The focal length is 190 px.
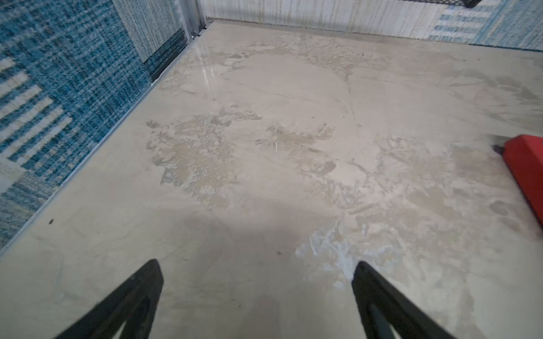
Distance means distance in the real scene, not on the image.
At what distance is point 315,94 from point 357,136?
78 millimetres

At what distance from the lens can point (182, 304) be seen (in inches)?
5.10

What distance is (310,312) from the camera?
126mm

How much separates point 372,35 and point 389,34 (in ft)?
0.090

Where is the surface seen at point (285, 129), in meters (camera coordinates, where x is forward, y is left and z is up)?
(0.216, -0.024, 0.039)

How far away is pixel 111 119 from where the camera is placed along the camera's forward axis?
263mm

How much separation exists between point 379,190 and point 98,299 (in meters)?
0.235

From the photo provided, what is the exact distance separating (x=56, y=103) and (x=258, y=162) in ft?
0.765

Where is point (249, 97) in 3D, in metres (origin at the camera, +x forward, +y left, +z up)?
(0.249, 0.020, 0.084)

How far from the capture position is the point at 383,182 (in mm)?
177

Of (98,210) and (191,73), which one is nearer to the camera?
(98,210)

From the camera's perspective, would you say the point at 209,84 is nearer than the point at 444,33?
Yes

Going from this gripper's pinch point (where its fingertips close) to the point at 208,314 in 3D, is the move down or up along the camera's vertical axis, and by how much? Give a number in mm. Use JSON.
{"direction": "down", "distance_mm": 42}

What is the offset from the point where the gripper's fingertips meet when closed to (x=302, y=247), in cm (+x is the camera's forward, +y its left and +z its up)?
(5.4, -3.0, -0.9)

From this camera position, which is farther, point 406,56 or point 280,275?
point 406,56

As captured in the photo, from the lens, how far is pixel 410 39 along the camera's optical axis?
327 mm

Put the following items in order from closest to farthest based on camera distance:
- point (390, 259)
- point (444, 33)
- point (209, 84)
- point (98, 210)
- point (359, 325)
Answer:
point (359, 325) < point (390, 259) < point (98, 210) < point (209, 84) < point (444, 33)

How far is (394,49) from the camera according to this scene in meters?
0.309

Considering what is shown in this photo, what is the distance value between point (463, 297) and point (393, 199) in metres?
0.071

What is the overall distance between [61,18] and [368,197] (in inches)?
14.09

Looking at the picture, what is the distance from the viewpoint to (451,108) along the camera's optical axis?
0.747ft

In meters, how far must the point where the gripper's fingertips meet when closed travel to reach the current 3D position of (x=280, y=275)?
0.051

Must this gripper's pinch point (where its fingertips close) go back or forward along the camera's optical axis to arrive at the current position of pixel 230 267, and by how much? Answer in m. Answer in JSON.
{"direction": "forward", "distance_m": 0.047}

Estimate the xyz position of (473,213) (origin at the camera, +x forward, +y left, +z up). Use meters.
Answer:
(0.158, -0.176, -0.038)

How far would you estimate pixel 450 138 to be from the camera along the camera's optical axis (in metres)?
0.203

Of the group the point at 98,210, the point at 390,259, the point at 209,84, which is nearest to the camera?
the point at 390,259

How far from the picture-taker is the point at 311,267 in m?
0.140
